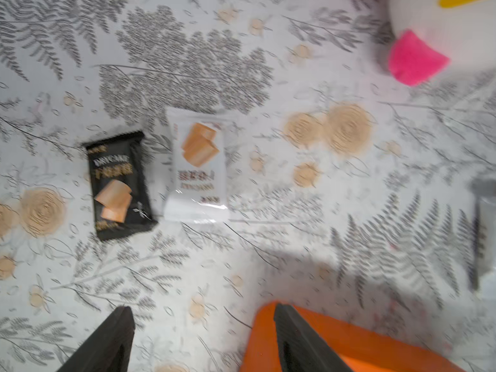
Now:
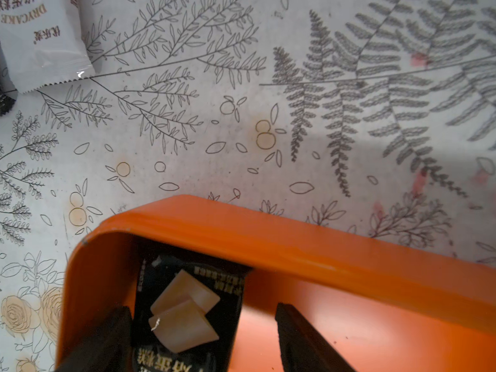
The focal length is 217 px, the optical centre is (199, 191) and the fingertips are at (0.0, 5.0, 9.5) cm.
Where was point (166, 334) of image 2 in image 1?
out of view
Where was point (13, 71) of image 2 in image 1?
[168, 208]
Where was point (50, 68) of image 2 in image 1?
[202, 215]
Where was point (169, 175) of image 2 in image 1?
[267, 288]
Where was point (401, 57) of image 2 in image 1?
[385, 243]
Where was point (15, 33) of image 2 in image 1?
[186, 193]
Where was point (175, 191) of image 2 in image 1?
[269, 297]
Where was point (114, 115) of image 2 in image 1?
[235, 246]
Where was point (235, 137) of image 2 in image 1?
[308, 270]
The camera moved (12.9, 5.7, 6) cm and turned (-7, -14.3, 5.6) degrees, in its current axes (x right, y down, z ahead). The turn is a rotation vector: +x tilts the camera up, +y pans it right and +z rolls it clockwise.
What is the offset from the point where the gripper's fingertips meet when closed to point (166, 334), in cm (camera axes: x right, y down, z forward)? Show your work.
Same point in image 1: out of view, so can't triangulate
Depth ~ 8.9 cm
Right of the camera ~ -1.4 cm
Down from the camera ~ 5.5 cm
From the fingertips = (right, down, depth) - fingertips = (-1.4, 5.5, 8.9) - (0.0, 5.0, 9.5) = (-1.4, 0.5, -0.6) cm
Between the fingers? yes
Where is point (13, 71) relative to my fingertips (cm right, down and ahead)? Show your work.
Same point in image 1: (168, 208)
Lens distortion: small
Without the rotation = (168, 208) rotated by (7, 14.3, -5.6) degrees = (223, 182)
Disparity in x = 223 - 13 = 210 px
Pixels from centre = 223 - 199 = 24 px
Depth = (focal length * move right - pixels from centre * move ahead) / disparity = (217 * 12.9 - 24 * 6) / 210 = (2799.3 - 144) / 210 = 2655.3 / 210 = 12.6 cm
Right of the camera ~ -10.9 cm
Down from the camera ~ -6.5 cm
From the fingertips = (right, down, depth) - fingertips = (-10.9, -6.5, 12.6) - (0.0, 5.0, 9.5) = (-10.9, -11.5, 3.1) cm
Between the fingers? no
